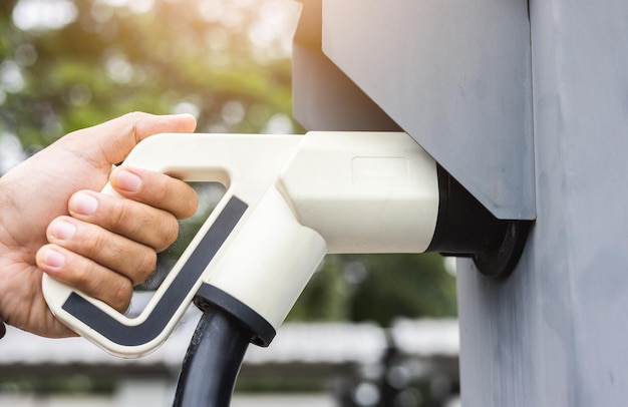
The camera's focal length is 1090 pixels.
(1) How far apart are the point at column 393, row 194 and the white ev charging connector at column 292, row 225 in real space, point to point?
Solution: 59 millimetres.
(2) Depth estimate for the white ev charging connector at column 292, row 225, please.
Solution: 609 millimetres.
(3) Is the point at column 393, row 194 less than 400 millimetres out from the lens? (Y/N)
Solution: N.
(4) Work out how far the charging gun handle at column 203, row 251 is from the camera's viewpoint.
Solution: 615 millimetres.
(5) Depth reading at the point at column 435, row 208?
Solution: 599 millimetres.
